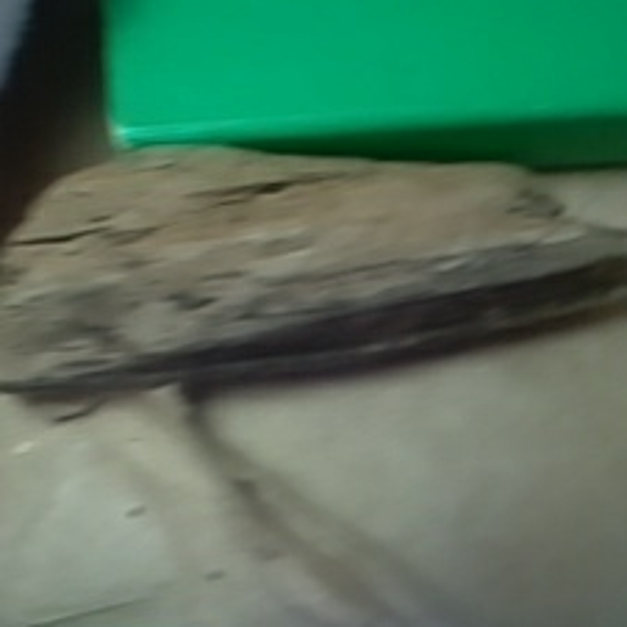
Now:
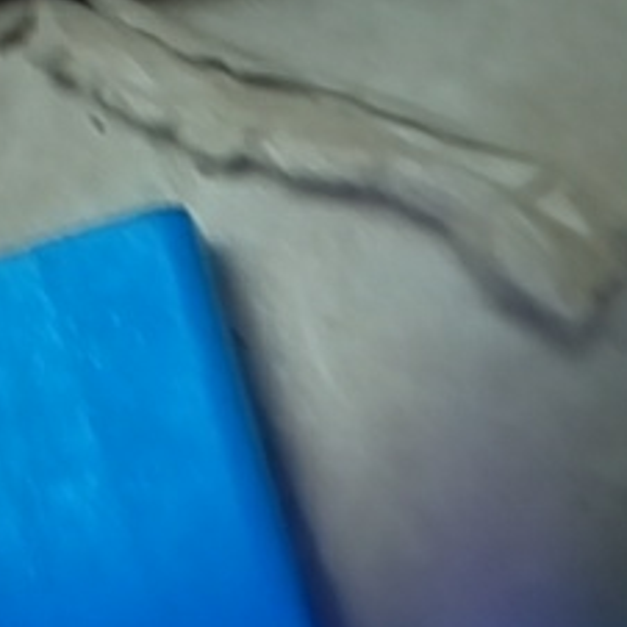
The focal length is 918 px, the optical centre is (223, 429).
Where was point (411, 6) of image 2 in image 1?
[419, 409]
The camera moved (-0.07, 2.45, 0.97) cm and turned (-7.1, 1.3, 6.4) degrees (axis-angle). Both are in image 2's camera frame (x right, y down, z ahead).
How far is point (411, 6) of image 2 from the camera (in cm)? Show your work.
In image 1: (419, 409)
Lens distortion: too large to triangulate
Depth ≈ 8.7 cm
